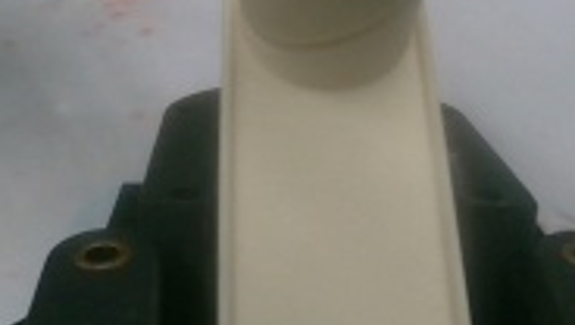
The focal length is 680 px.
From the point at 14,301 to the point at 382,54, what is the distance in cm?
15.9

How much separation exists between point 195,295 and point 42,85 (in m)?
0.20

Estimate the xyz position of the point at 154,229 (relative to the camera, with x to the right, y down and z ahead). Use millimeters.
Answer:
(-16, 8, 80)

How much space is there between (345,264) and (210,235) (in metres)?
0.02

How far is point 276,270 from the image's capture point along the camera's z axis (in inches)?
3.07

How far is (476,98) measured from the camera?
0.24 meters

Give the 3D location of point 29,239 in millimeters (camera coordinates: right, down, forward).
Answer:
(-83, 25, 216)

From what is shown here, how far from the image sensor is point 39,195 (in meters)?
0.23

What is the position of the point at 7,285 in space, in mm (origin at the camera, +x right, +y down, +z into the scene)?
(-86, 38, 207)

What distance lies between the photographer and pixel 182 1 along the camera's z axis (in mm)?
282

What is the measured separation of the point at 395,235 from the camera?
0.08 meters

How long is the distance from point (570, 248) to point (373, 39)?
3.4cm

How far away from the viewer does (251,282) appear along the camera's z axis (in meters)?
0.08

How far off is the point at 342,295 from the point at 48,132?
0.632 feet

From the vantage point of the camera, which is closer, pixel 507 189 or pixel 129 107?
pixel 507 189

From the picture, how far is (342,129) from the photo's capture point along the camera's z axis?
8.7cm

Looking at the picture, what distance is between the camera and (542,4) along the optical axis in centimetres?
26.7

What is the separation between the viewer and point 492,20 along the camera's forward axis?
0.865 ft

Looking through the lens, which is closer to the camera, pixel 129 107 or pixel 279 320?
pixel 279 320

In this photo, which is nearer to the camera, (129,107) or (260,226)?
(260,226)
